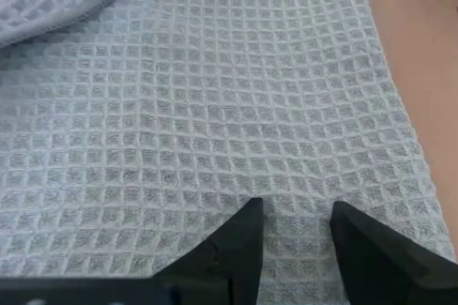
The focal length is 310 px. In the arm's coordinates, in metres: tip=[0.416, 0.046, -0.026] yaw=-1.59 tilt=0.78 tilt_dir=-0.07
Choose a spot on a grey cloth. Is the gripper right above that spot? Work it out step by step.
Grey cloth: pixel (182, 107)
Where the gripper would land: (301, 219)
Gap right in the image ≈ -0.047 m
Gap up in the image ≈ 0.044 m
Image right, in the arm's axes = (cos(yaw), sin(yaw)) = (cos(-1.59), sin(-1.59)) = (-0.019, -1.000)
Image up, in the arm's axes = (-sin(yaw), cos(yaw)) = (1.000, -0.019)
Move = gap right × image right + gap up × image up = -0.047 × (-0.019, -1.000) + 0.044 × (1.000, -0.019) = (0.045, 0.046) m
Goal = tip + move = (0.416, 0.046) + (0.045, 0.046) = (0.461, 0.092) m
Distance to move = √(0.045² + 0.046²) = 0.064 m
Lined up (within 0.02 m)? 0.064 ≥ 0.02, so no
